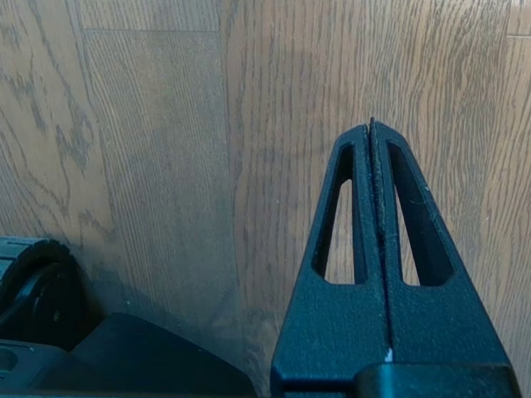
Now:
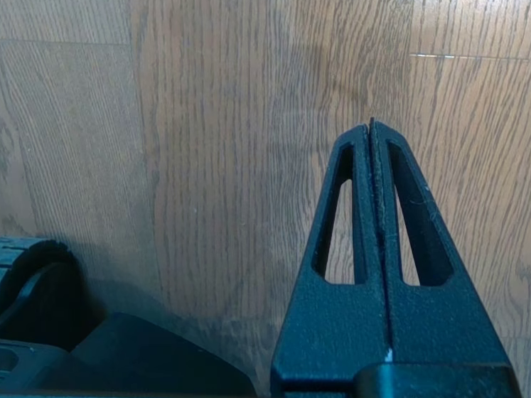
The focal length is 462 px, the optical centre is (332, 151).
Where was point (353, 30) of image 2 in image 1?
[450, 12]
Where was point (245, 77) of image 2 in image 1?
[337, 62]
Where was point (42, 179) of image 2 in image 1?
[122, 172]
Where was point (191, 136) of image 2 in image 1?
[278, 125]
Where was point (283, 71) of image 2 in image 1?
[377, 55]
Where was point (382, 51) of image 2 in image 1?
[478, 33]
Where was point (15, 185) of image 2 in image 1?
[94, 179]
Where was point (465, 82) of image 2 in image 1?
out of view
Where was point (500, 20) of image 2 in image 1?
out of view
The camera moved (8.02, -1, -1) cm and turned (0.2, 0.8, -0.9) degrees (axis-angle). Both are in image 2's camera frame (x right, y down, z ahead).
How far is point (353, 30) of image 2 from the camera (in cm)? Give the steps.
Match in image 1: (450, 12)
Lens distortion: small
Corrected for the turn = (450, 12) rotated by (-0.2, -0.8, 0.9) degrees = (445, 16)
Shift in x = 445 - 353 = 92 px
Pixels from centre = 445 - 332 = 113 px
Depth = (focal length * move right - pixels from centre * move ahead) / shift = (462 * 8.02 - 113 * (-1)) / 92 = (3705.24 - (-113)) / 92 = 3818.24 / 92 = 41.5 cm
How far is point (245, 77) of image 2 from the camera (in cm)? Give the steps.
Match in image 1: (337, 62)
Lens distortion: small
Corrected for the turn = (337, 62) rotated by (-0.2, -0.8, 0.9) degrees = (332, 64)
Shift in x = 332 - 245 = 87 px
Pixels from centre = 332 - 332 = 0 px
Depth = (focal length * move right - pixels from centre * move ahead) / shift = (462 * 8.02 - 0 * (-1)) / 87 = (3705.24 - 0) / 87 = 3705.24 / 87 = 42.6 cm
